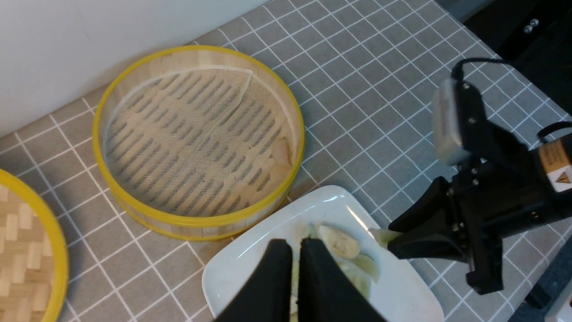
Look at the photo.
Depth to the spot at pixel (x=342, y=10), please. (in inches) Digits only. 30.3
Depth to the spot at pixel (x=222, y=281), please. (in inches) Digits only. 19.4
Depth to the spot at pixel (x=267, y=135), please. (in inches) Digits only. 23.0
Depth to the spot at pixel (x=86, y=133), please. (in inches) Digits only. 22.7
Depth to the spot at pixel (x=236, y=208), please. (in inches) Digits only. 20.8
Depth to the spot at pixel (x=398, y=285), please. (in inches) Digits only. 20.8
